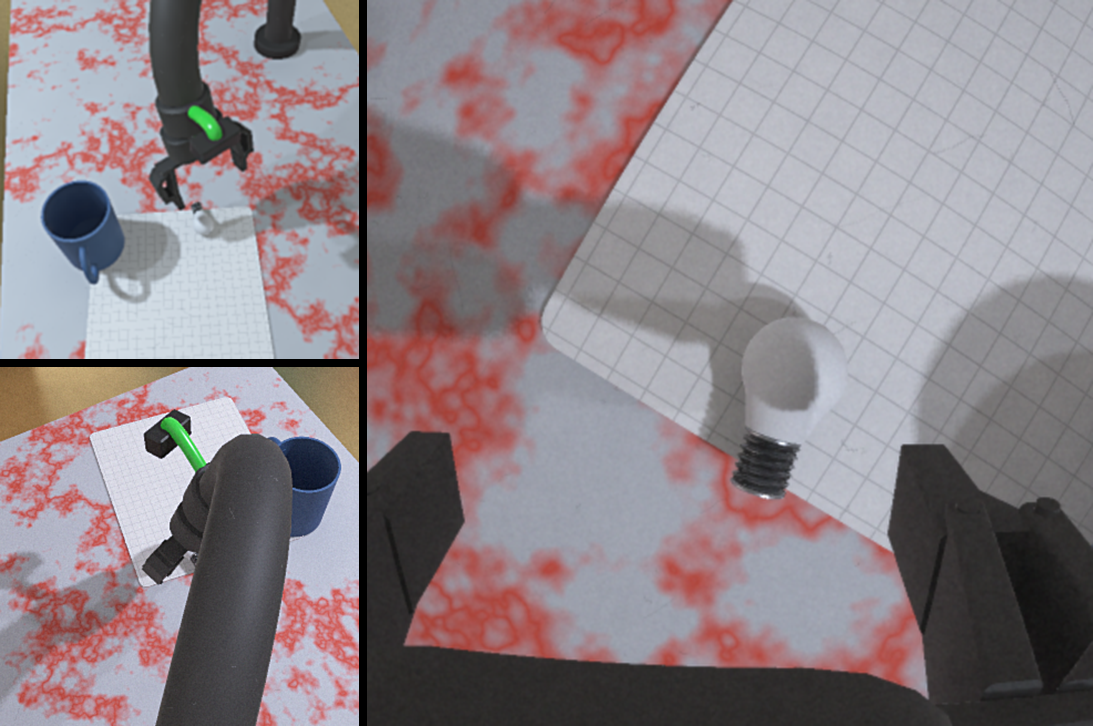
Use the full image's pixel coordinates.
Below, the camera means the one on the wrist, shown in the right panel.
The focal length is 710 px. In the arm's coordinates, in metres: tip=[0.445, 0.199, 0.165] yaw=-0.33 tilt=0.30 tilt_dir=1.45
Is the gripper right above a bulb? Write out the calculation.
Bulb: at (785, 398)
Where the gripper would land: (703, 430)
Error right in the picture ~ 0.024 m
Error up in the picture ~ 0.013 m
Picture right, in the arm's axes = (cos(yaw), sin(yaw)) = (cos(-0.33), sin(-0.33)) = (0.946, -0.324)
Picture up, in the arm's axes = (-sin(yaw), cos(yaw)) = (0.324, 0.946)
Move = error right * picture right + error up * picture up = 0.024 * (0.946, -0.324) + 0.013 * (0.324, 0.946) = (0.027, 0.005) m
New position = tip + move = (0.445, 0.199) + (0.027, 0.005) = (0.472, 0.204) m
Length of the move = sqrt(0.027**2 + 0.005**2) = 0.027 m
Lined up (within 0.02 m)? 0.027 >= 0.02, so no
